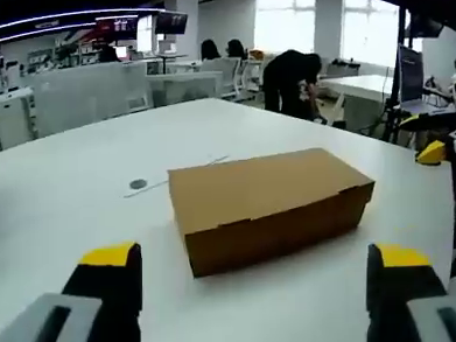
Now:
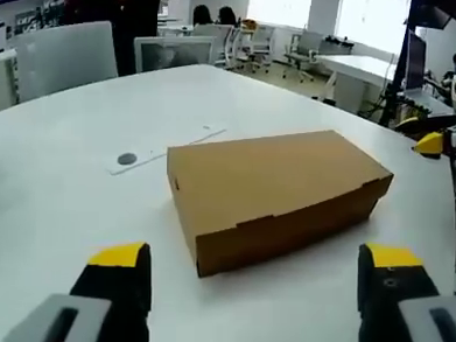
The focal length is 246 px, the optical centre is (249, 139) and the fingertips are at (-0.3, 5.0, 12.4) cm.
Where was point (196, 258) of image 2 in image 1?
[189, 259]
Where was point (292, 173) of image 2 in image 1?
[273, 185]
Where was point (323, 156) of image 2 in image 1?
[306, 170]
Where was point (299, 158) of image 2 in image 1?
[282, 172]
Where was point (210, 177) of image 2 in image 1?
[201, 191]
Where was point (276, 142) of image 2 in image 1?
[267, 161]
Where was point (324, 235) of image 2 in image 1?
[317, 239]
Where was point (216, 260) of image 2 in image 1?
[208, 262]
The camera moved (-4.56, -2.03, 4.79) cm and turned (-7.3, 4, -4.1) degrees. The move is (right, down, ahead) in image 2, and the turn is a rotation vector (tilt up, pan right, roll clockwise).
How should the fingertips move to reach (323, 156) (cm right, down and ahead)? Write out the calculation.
In image 1: (306, 170)
Lens distortion: small
With the camera's turn undone = (306, 170) rotated by (7.3, -4, 4.1) degrees = (287, 142)
Shift in x = 287 − 323 = -36 px
Pixels from centre = 287 − 249 = 38 px
Depth = (focal length × move right − pixels from centre × move ahead) ÷ shift = (246 × (-4.56) − 38 × 4.79) ÷ (-36) = (-1121.76 − 182.02) ÷ (-36) = -1303.78 ÷ (-36) = 36.2 cm
Right of the camera ≈ 11.3 cm
Down from the camera ≈ 2.7 cm
From the fingertips = (right, down, depth) − fingertips = (11.3, 2.7, 36.2) − (-0.3, 5.0, 12.4) = (11.6, -2.3, 23.8) cm
Between the fingers? no
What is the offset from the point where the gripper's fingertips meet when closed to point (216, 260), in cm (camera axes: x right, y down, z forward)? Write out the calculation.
In image 1: (208, 262)
Lens distortion: significant, but it mostly cancels in the depth
With the camera's turn undone = (208, 262) rotated by (7.3, -4, 4.1) degrees = (185, 223)
Shift in y = 223 − 260 = -37 px
Pixels from centre = 223 − 139 = 84 px
Depth = (focal length × move down − pixels from centre × move ahead) ÷ shift = (246 × (-2.03) − 84 × 4.79) ÷ (-37) = (-499.38 − 402.36) ÷ (-37) = -901.74 ÷ (-37) = 24.4 cm
Right of the camera ≈ -3.6 cm
Down from the camera ≈ 13.4 cm
From the fingertips = (right, down, depth) − fingertips = (-3.6, 13.4, 24.4) − (-0.3, 5.0, 12.4) = (-3.3, 8.4, 12.0) cm
Between the fingers? no
